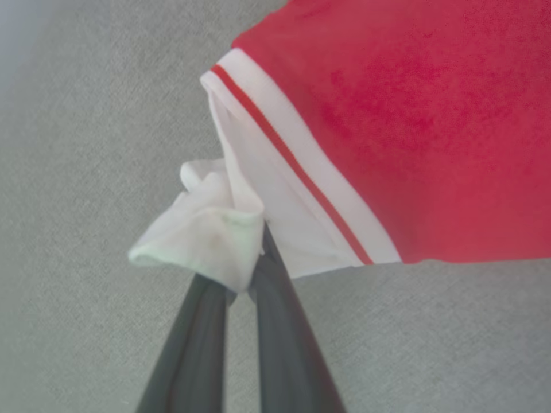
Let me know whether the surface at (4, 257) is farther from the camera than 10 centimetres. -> yes
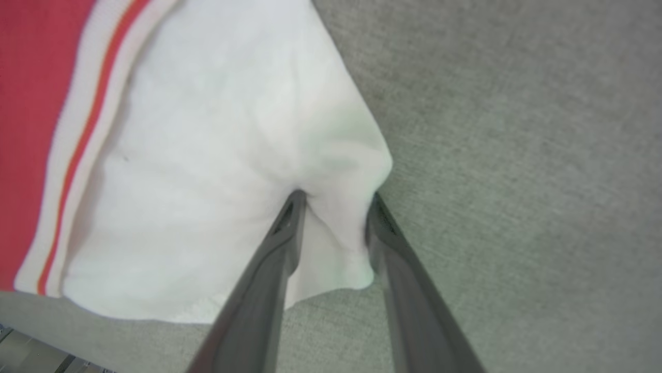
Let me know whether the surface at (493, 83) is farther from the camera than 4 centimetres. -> yes
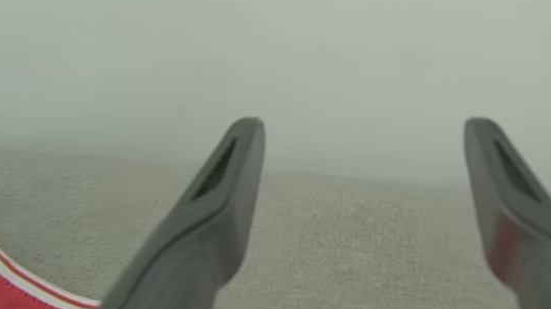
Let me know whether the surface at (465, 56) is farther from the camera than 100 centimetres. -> no
